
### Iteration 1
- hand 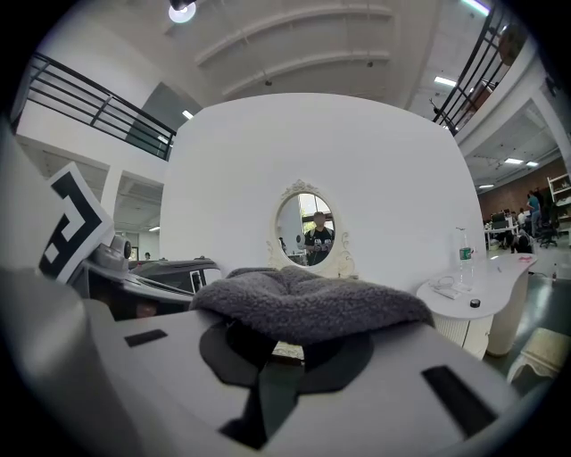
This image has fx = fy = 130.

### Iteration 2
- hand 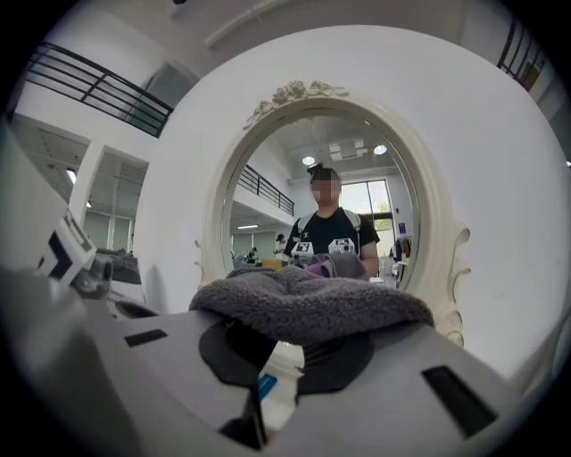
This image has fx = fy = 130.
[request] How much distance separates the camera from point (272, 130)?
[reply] That's 0.372 m.
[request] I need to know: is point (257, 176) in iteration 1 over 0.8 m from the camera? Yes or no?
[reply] yes
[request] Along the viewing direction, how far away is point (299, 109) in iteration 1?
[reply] 1.088 m.
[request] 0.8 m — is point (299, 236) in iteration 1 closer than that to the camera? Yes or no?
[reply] no
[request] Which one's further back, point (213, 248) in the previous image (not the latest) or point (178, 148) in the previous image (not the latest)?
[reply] Point (178, 148) in the previous image (not the latest) is farther.
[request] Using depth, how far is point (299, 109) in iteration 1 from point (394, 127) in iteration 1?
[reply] Looks like 0.898 m.
